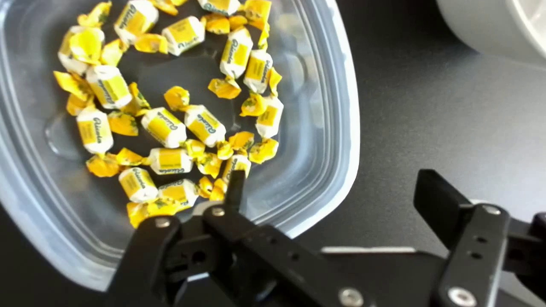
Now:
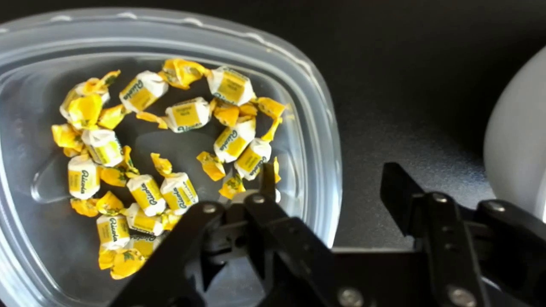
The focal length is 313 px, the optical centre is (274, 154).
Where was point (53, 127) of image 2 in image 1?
[55, 74]
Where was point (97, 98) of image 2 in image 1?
[94, 31]
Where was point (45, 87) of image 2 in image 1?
[40, 32]
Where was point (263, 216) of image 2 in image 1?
on the gripper
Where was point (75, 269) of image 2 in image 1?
[109, 229]
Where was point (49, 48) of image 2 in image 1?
out of view
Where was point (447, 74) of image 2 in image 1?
out of view
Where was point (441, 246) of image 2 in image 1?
on the gripper
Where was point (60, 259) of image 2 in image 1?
[92, 218]
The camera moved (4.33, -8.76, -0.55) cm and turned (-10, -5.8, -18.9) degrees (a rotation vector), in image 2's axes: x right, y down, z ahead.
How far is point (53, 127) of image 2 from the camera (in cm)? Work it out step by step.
Same point in image 1: (55, 74)
Lens distortion: small
Corrected for the turn = (55, 74) rotated by (10, 5.8, 18.9) degrees = (130, -45)
Disparity in y = -45 - 127 = -172 px
Pixels from centre = -45 - 154 = -199 px
Depth = (focal length * move down - pixels from centre * move ahead) / disparity = (313 * (-8.76) - (-199) * (-0.55)) / (-172) = (-2741.88 - 109.45) / (-172) = -2851.33 / (-172) = 16.6 cm
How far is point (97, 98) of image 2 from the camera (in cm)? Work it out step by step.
Same point in image 1: (94, 31)
Lens distortion: small
Corrected for the turn = (94, 31) rotated by (10, 5.8, 18.9) degrees = (178, -81)
Disparity in y = -81 - 98 = -179 px
Pixels from centre = -81 - 154 = -235 px
Depth = (focal length * move down - pixels from centre * move ahead) / disparity = (313 * (-8.76) - (-235) * (-0.55)) / (-179) = (-2741.88 - 129.25) / (-179) = -2871.13 / (-179) = 16.0 cm
